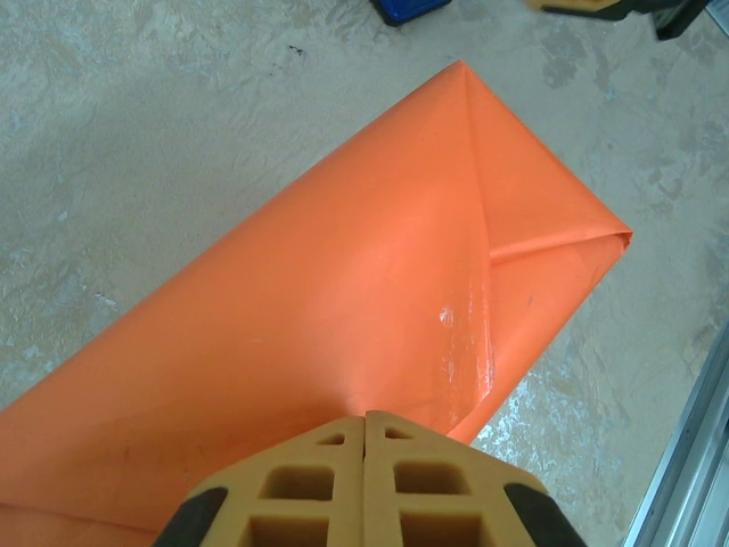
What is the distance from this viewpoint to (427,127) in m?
0.11

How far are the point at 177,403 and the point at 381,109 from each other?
244 millimetres

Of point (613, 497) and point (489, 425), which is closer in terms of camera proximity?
point (489, 425)

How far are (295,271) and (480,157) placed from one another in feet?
0.18

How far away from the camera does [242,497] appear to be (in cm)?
6.2

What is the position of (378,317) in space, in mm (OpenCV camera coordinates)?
(4, 10, 96)

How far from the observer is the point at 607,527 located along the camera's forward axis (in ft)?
0.95

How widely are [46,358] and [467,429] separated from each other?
199 mm

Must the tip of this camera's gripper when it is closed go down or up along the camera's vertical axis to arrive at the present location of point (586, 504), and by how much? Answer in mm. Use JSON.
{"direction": "down", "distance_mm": 118}

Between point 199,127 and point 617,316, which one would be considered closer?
point 199,127

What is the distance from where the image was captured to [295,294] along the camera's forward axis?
3.61 inches

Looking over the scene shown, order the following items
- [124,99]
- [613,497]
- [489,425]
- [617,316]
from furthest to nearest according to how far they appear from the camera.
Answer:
[617,316], [613,497], [489,425], [124,99]

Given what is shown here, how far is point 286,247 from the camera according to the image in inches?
3.72

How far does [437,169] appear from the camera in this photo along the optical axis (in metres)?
0.11

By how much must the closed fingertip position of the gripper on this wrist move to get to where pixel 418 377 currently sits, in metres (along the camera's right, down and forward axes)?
(0.012, -0.011, 0.004)

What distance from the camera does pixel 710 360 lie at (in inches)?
13.69

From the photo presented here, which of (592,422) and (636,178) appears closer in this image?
(592,422)

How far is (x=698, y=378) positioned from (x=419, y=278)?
1.167 ft

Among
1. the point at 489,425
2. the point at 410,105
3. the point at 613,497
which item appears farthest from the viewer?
the point at 613,497

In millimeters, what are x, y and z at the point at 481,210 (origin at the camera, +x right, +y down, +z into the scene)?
(29, -15, 108)

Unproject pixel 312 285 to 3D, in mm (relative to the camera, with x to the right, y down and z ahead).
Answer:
(-10, 3, 93)

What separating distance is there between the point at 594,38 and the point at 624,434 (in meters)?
0.31

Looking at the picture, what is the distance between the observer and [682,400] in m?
0.33

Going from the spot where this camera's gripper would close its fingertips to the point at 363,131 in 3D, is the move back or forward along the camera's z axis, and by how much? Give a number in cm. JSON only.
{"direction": "forward", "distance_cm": 2.0}

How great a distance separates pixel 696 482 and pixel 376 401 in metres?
0.36

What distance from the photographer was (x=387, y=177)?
0.10 meters

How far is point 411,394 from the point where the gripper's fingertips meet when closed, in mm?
13
